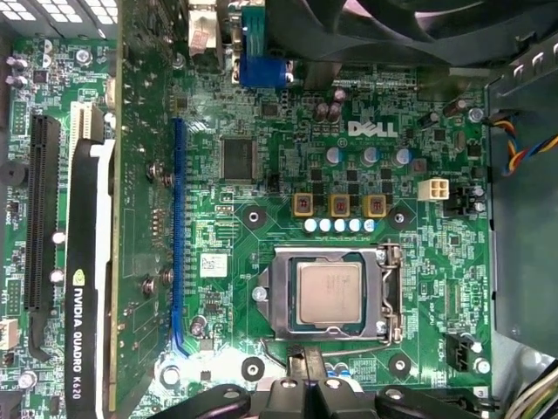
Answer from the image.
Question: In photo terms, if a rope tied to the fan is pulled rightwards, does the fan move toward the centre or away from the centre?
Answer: away from the centre

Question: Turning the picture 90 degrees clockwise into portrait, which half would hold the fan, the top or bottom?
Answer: bottom

